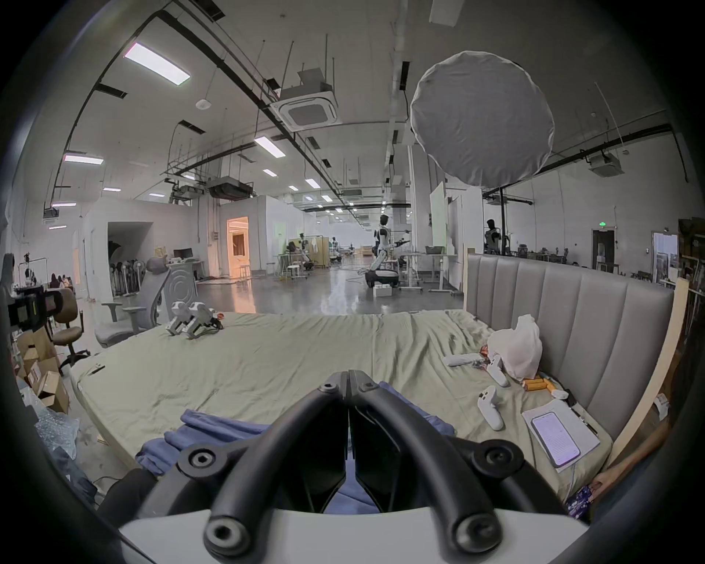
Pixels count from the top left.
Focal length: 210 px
[INFO] point (268, 380)/point (286, 135) closer to camera: point (268, 380)
[INFO] d(point (286, 135), point (439, 194)) (feet): 12
[INFO] point (423, 389) depth value (feet): 2
[INFO] point (439, 194) distance from viewpoint (feet): 12
[INFO] lens-to-point (464, 209) distance (feet): 10
[INFO] point (183, 275) range from camera (feet): 7
[INFO] point (404, 168) z-depth (feet): 21
